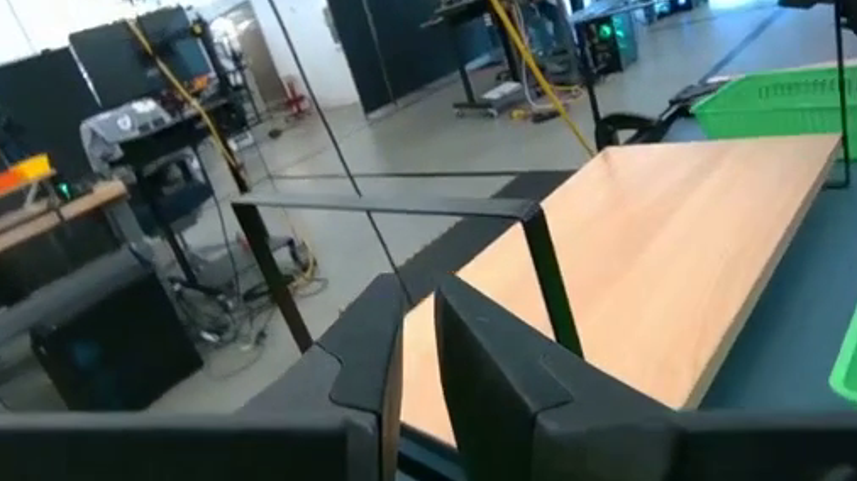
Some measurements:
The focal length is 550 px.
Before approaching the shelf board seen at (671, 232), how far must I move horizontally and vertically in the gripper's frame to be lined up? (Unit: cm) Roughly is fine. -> It's 20 centimetres to the right and 9 centimetres down.
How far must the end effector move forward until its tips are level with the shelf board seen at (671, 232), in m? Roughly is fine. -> 0.26 metres along the approach axis.
